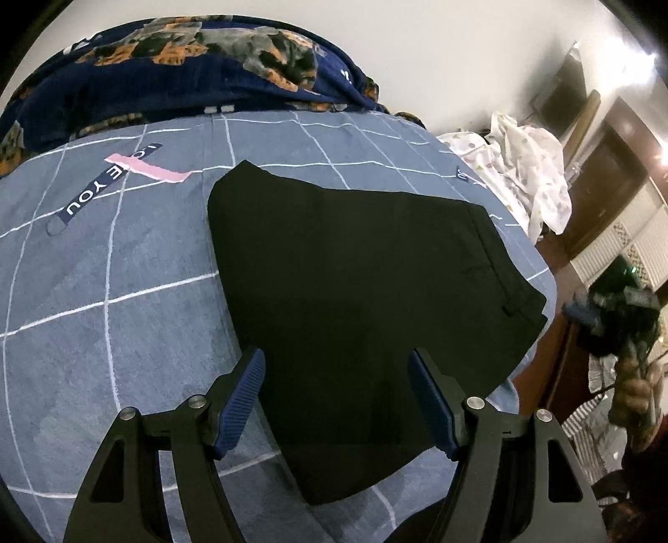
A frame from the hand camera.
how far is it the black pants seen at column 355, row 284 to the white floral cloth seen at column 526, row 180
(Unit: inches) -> 38.7 in
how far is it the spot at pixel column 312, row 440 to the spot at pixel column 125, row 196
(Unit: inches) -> 9.9 in
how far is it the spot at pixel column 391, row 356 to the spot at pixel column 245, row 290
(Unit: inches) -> 4.1 in
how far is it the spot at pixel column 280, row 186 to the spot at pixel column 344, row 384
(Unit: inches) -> 6.9 in
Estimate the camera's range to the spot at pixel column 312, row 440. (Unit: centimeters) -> 12.1 cm
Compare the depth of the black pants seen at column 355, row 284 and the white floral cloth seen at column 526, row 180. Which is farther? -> the white floral cloth
